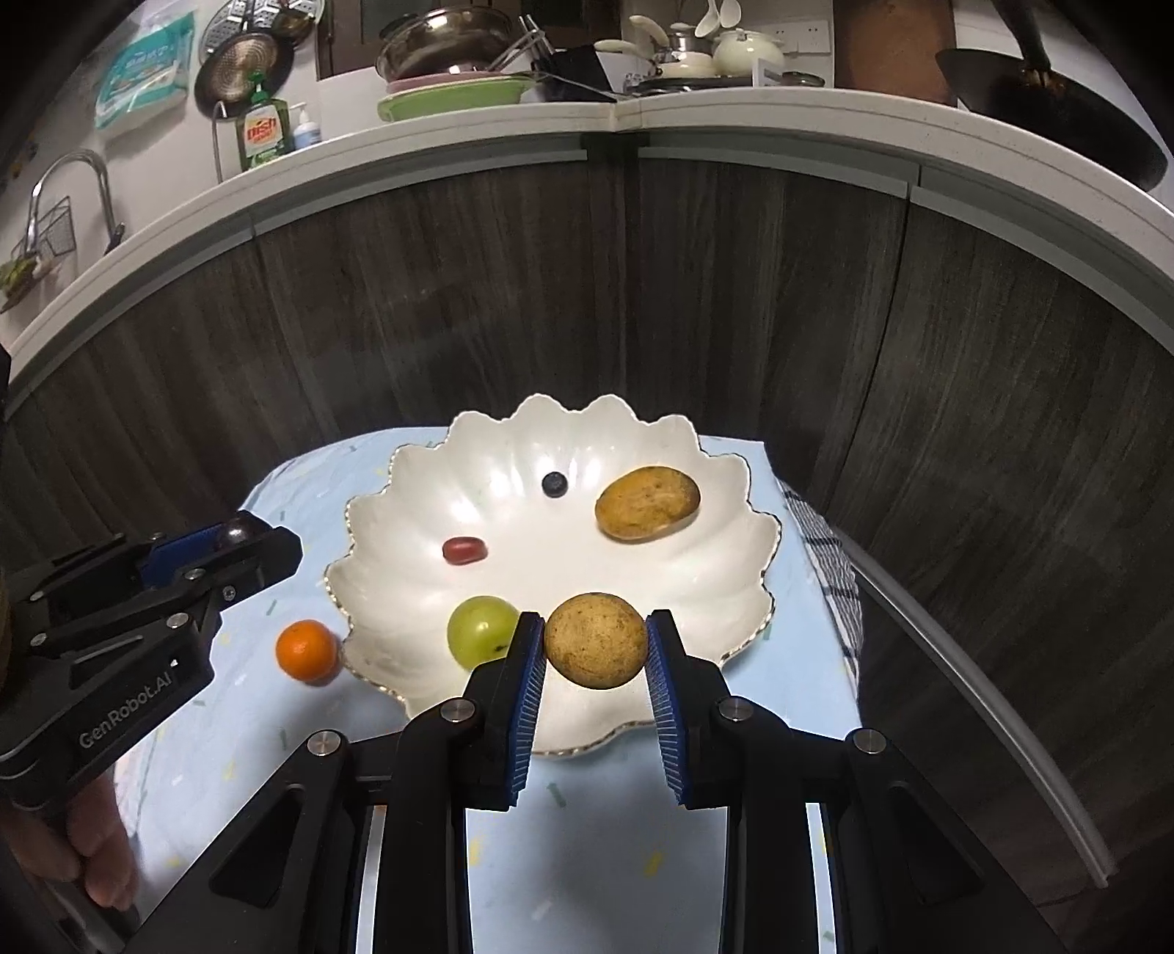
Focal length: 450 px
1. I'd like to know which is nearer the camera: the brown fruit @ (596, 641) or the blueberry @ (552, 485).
The brown fruit.
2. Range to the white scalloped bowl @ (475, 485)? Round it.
Approximately 37cm.
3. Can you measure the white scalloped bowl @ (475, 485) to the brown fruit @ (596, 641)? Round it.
Approximately 28cm.
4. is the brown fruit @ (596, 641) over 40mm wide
No.
